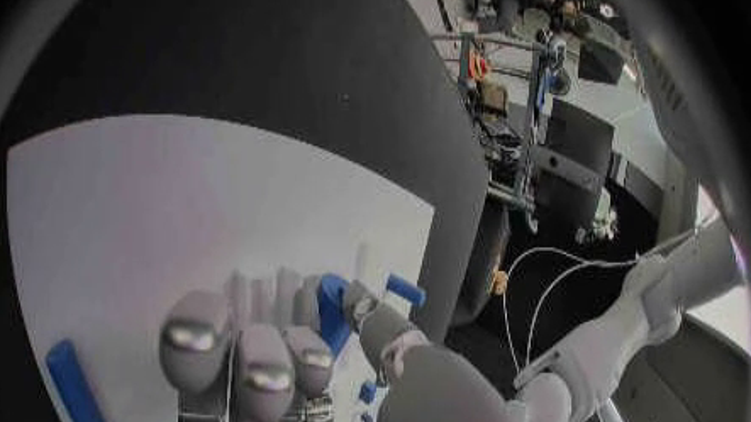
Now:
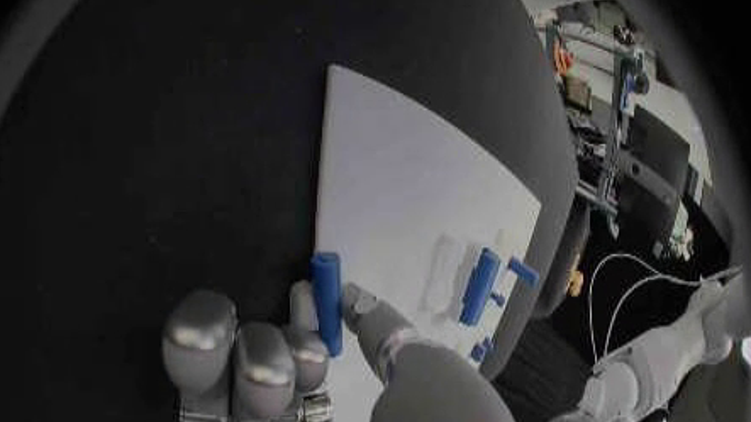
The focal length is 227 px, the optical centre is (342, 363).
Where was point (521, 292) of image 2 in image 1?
[428, 308]
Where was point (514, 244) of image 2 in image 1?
[397, 259]
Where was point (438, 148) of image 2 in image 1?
[190, 164]
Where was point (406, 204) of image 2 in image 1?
[145, 264]
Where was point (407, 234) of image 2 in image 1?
[163, 302]
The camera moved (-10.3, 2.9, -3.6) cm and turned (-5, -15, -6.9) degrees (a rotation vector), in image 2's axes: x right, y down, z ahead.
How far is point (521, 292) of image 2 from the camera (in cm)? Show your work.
Match in image 1: (428, 308)
Lens distortion: too large to triangulate
Depth ≈ 38.8 cm
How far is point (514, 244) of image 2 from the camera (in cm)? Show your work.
Match in image 1: (397, 259)
Lens distortion: too large to triangulate
Depth ≈ 24.3 cm
